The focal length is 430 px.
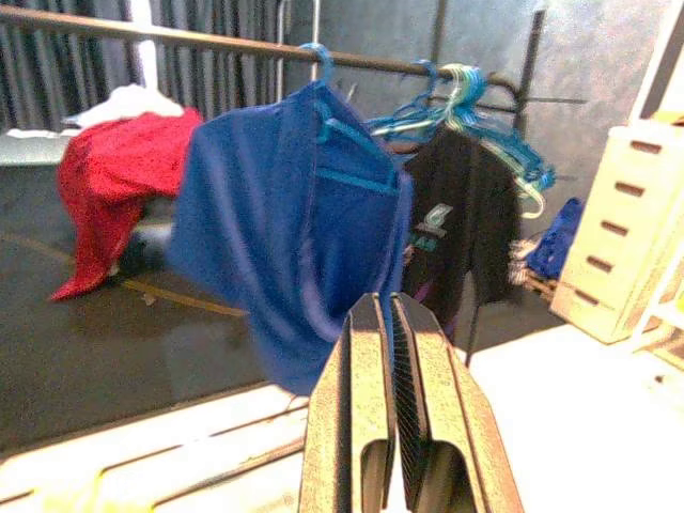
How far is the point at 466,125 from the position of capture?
66.4cm

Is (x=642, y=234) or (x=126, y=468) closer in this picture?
(x=126, y=468)

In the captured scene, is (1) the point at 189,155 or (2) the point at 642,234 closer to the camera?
(1) the point at 189,155

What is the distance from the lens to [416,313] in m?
0.093

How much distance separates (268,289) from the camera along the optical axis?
0.677m

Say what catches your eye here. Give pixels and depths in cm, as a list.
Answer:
- blue T-shirt (290,229): 63.0 cm
- black printed T-shirt (460,229): 70.5 cm
- clothes rail (215,44): 49.6 cm

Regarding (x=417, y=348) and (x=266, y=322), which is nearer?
(x=417, y=348)

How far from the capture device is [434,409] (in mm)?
71

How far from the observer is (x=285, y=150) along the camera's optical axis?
0.595 meters

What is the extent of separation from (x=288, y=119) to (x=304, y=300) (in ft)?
0.868

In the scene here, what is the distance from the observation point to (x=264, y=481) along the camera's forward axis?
93.7cm

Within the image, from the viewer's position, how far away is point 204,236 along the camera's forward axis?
68.0 centimetres

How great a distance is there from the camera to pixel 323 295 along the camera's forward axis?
68.3 centimetres

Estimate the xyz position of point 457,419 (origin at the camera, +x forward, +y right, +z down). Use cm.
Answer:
(7.0, 1.9, 2.8)

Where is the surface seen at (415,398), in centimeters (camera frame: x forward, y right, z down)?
(7.3, 1.2, 2.6)

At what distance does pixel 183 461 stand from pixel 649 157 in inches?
60.39

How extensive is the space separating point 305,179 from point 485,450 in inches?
21.49

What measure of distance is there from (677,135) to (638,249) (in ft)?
1.185
